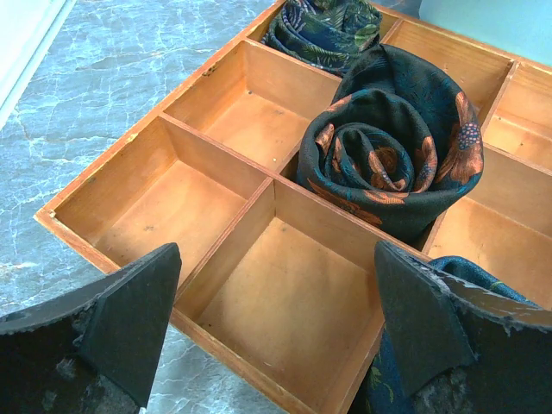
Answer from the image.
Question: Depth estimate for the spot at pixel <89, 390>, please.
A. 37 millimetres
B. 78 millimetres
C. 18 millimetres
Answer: B

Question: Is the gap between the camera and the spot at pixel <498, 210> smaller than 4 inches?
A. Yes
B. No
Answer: B

